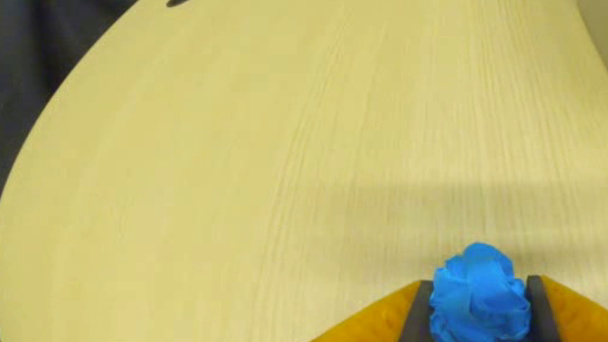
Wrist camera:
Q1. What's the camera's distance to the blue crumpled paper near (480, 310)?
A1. 10.2 centimetres

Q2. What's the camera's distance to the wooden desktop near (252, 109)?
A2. 27.9 centimetres

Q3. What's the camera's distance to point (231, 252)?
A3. 21.4 centimetres

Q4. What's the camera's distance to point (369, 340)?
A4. 9.9 centimetres

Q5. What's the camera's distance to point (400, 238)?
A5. 18.0 centimetres

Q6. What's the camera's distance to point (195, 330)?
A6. 19.6 centimetres

